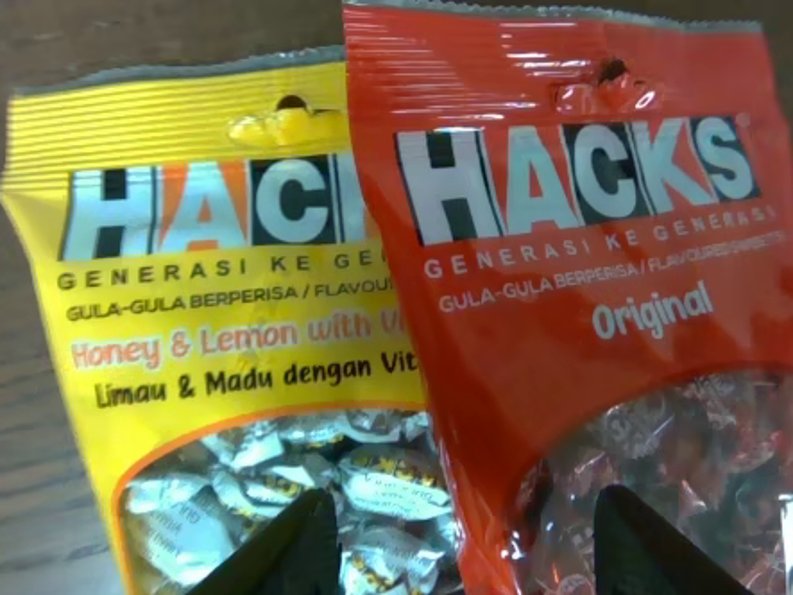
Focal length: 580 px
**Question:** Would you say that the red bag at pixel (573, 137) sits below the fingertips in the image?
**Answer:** no

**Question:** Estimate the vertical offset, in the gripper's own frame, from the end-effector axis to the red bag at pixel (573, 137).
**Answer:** up 56 millimeters

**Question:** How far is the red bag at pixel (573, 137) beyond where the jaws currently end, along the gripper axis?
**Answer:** 52 millimeters

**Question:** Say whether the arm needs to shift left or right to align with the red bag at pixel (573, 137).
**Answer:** right

